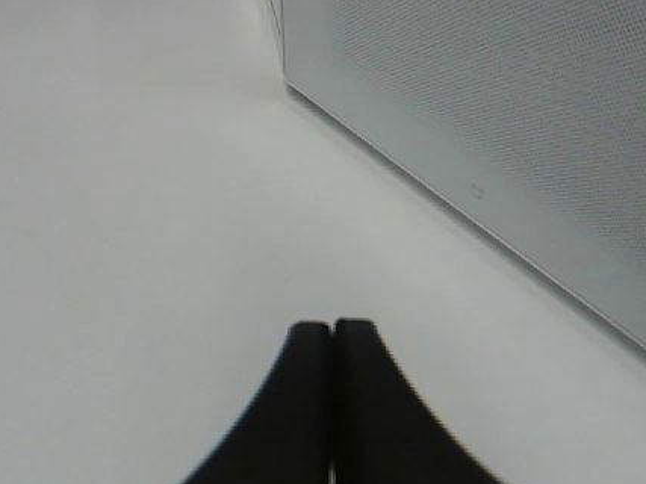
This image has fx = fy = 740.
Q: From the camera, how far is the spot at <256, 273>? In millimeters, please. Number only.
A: 432
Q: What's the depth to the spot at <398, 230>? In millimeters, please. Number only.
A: 451
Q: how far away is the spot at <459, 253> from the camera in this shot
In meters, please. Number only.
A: 0.441
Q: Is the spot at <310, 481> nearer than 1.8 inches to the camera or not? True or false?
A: False
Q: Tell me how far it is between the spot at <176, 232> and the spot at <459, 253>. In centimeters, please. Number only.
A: 16.9
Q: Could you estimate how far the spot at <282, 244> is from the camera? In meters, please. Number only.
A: 0.445
